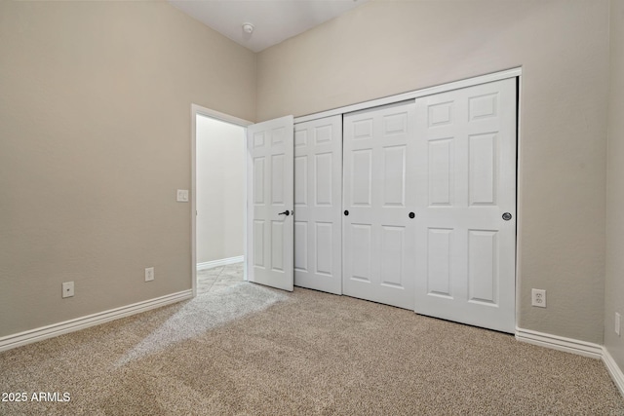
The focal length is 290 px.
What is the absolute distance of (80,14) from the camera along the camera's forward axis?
229 cm

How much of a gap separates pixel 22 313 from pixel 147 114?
1.84 meters

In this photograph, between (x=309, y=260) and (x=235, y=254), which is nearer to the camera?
(x=309, y=260)

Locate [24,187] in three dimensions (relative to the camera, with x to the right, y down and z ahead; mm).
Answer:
(-2041, -146, 2035)

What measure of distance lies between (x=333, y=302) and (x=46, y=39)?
127 inches

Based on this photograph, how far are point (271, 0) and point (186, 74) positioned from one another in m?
1.14

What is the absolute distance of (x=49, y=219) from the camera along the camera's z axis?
7.05ft

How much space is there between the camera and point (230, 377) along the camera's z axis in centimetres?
164

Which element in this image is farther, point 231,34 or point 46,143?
point 231,34

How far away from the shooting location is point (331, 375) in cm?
165

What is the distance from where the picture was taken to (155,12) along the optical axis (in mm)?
2768

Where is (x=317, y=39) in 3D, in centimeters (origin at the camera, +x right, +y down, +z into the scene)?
(6, -192, 326)

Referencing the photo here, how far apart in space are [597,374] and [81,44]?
425cm

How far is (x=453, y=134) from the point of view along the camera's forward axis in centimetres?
242

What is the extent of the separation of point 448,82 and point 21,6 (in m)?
3.25

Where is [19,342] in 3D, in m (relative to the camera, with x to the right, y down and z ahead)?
(-2.04, 0.94, 2.00)

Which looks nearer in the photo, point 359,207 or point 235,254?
point 359,207

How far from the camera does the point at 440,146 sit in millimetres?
2484

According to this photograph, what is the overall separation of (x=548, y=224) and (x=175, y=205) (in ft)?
10.6

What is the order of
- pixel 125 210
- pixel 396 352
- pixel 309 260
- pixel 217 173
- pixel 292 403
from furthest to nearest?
pixel 217 173, pixel 309 260, pixel 125 210, pixel 396 352, pixel 292 403

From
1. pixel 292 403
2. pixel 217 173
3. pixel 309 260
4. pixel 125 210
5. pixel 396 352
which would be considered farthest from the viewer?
pixel 217 173

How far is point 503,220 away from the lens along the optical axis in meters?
2.22

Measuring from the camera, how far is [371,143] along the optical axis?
2.91 metres
